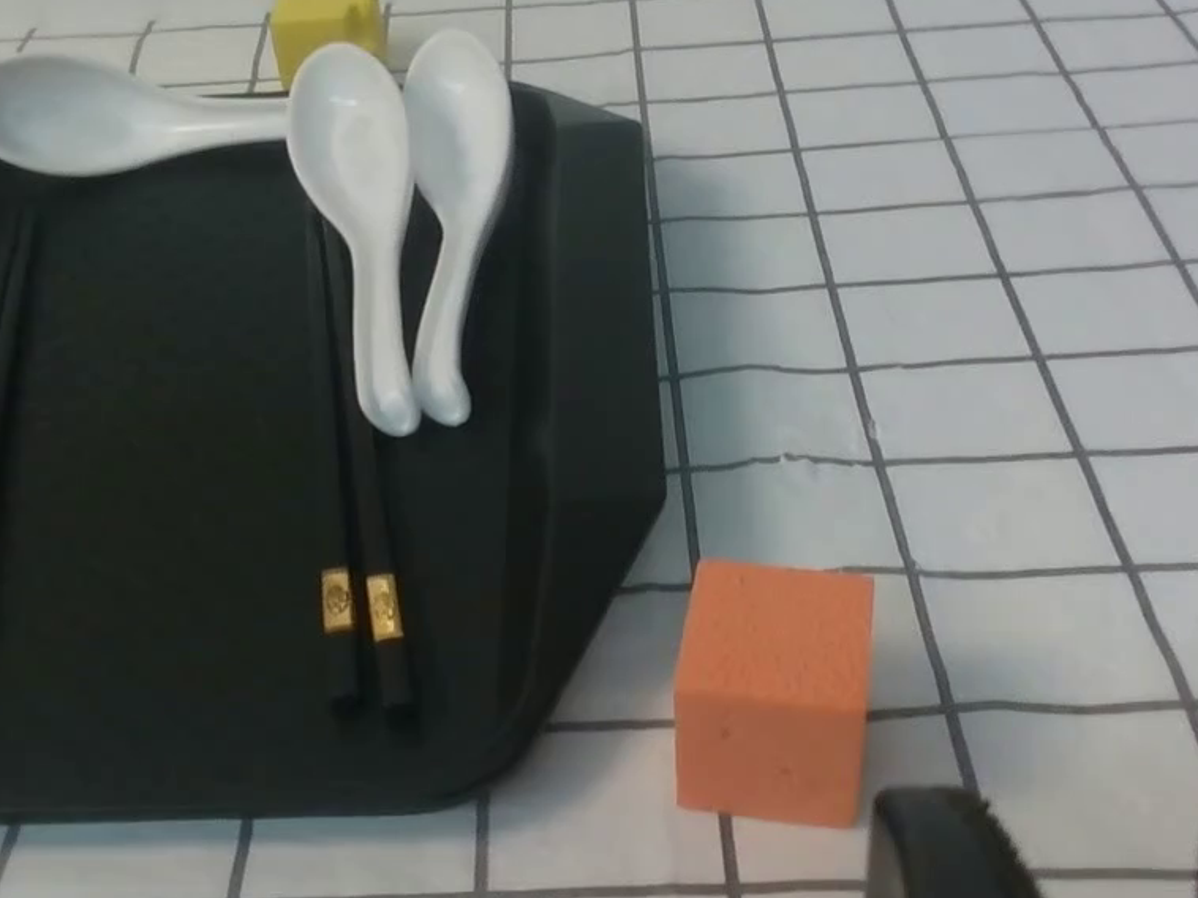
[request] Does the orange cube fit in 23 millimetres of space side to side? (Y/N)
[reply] N
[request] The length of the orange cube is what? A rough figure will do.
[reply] 49 millimetres
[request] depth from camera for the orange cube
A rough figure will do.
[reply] 260 millimetres
